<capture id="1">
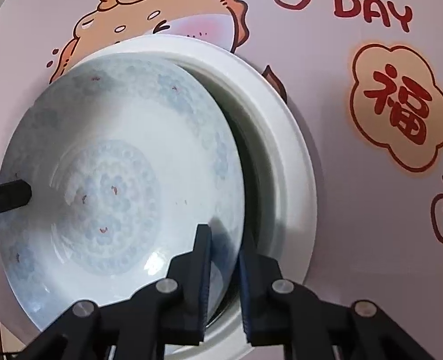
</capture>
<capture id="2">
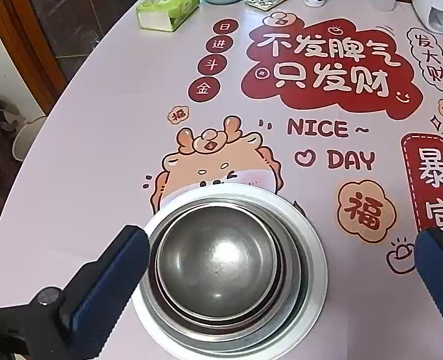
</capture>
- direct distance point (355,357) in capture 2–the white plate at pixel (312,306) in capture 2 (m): 0.081
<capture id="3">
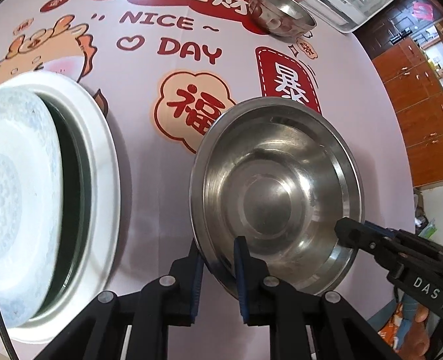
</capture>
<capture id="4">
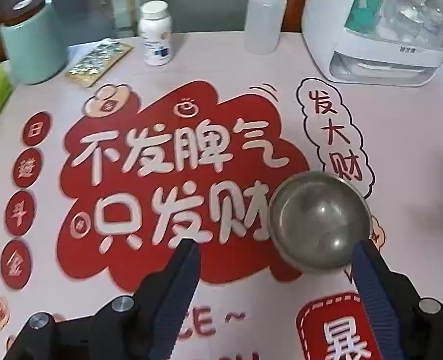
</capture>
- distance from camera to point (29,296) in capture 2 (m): 0.379
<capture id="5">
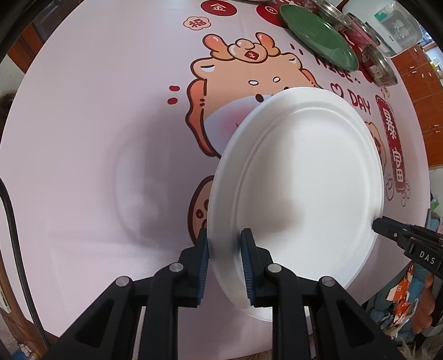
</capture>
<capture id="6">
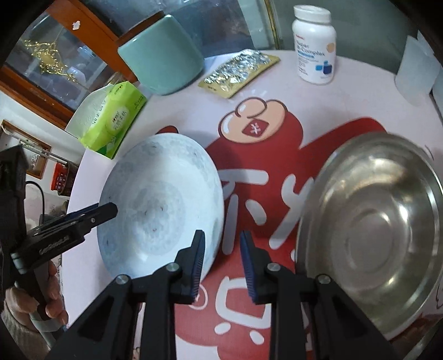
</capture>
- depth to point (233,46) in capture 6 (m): 0.239
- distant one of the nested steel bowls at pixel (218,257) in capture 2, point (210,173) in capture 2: point (210,173) in capture 2
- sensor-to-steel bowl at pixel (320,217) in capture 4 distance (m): 0.311
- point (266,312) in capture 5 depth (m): 0.121
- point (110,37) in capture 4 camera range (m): 0.546
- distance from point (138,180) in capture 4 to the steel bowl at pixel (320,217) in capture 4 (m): 0.219
